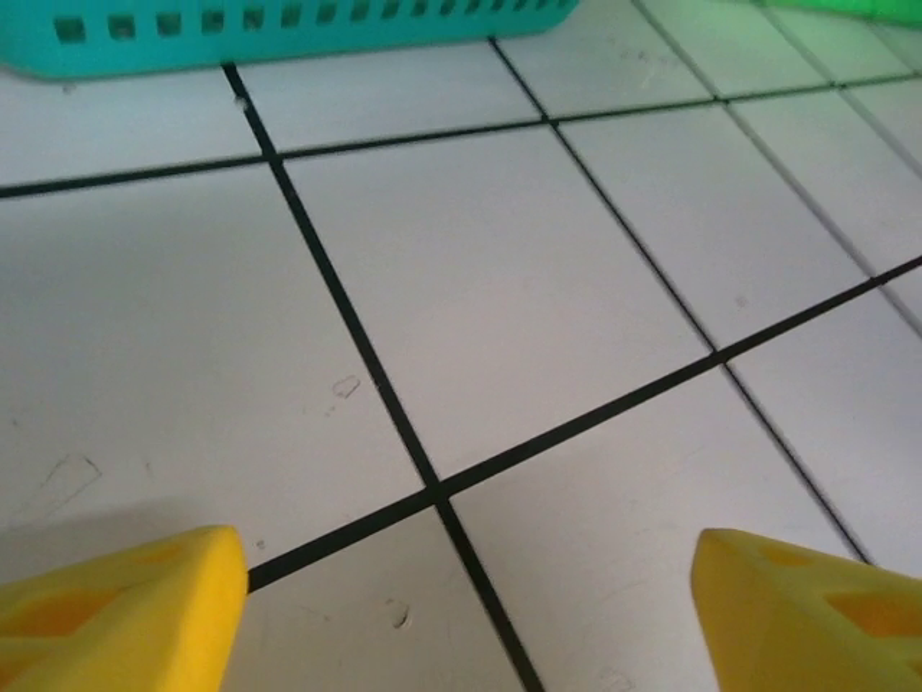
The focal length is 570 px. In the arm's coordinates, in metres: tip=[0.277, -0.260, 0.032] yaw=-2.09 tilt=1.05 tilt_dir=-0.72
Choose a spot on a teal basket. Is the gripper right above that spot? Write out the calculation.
Teal basket: at (59, 39)
Going straight down, the gripper lands at: (424, 582)
Offset right in the picture ~ -0.096 m
Offset up in the picture ~ 0.108 m
Picture right, in the arm's axes = (cos(yaw), sin(yaw)) = (cos(-2.09), sin(-2.09)) = (-0.496, -0.868)
Picture up, in the arm's axes = (-sin(yaw), cos(yaw)) = (0.868, -0.496)
Move = offset right * picture right + offset up * picture up = -0.096 * (-0.496, -0.868) + 0.108 * (0.868, -0.496) = (0.141, 0.030) m
Target = tip + move = (0.277, -0.260) + (0.141, 0.030) = (0.418, -0.230) m
Distance to move = sqrt(0.141**2 + 0.030**2) = 0.144 m
Lined up (within 0.02 m)? 0.144 >= 0.02, so no
